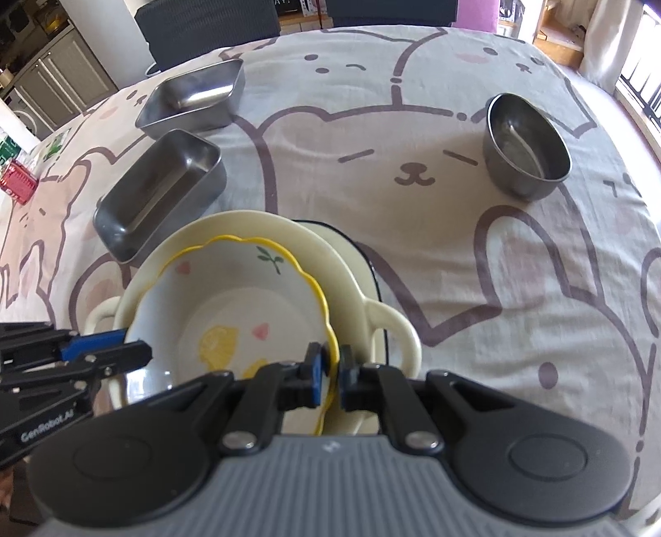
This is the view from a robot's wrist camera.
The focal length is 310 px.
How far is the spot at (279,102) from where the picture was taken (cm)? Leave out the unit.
33.1
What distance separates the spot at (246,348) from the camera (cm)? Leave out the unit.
17.6
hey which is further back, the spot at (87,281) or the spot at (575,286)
spot at (87,281)
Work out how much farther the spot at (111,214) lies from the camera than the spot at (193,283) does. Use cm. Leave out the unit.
8.5
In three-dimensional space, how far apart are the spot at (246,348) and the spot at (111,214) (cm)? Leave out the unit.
22.9
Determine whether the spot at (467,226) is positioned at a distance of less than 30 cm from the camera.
Yes.
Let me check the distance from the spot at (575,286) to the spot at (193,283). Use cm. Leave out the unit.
30.1
